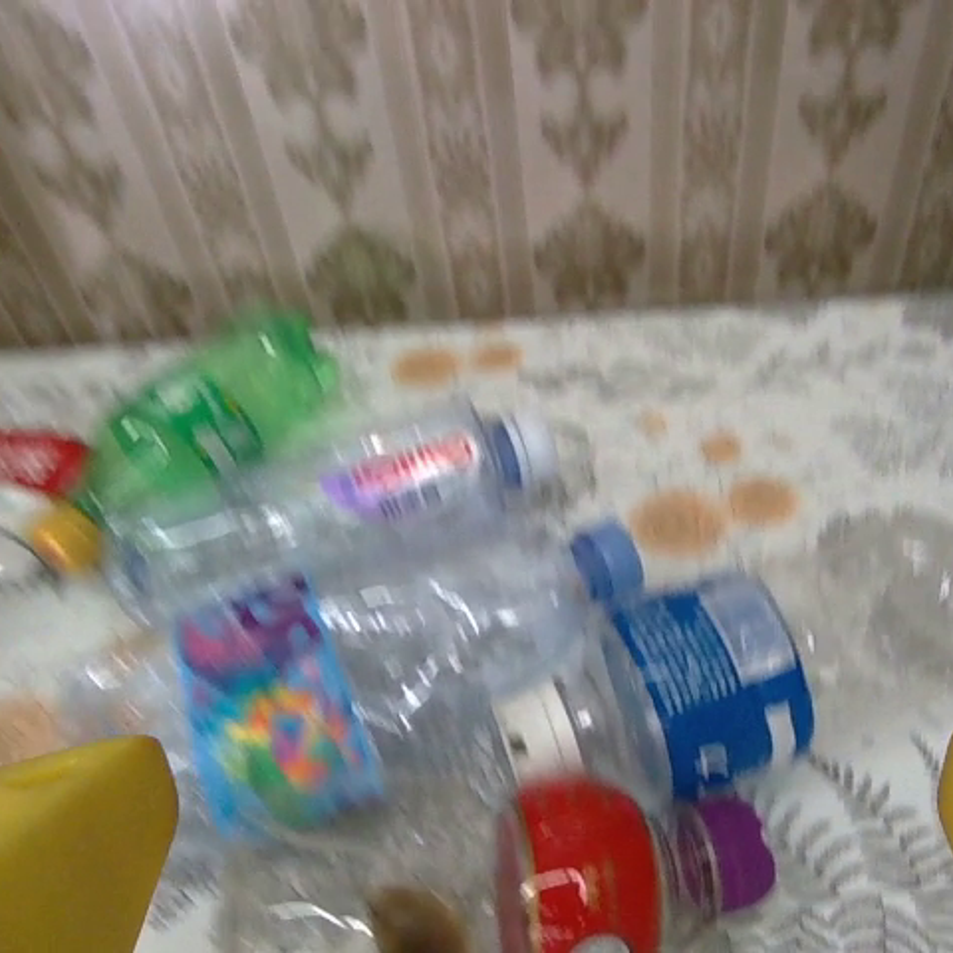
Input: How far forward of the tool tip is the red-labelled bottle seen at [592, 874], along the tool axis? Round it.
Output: Around 6cm.
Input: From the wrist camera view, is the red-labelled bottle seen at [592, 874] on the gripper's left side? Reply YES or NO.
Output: NO.
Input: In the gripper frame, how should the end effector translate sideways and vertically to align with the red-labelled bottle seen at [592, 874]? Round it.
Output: Right: 1cm / down: 10cm.
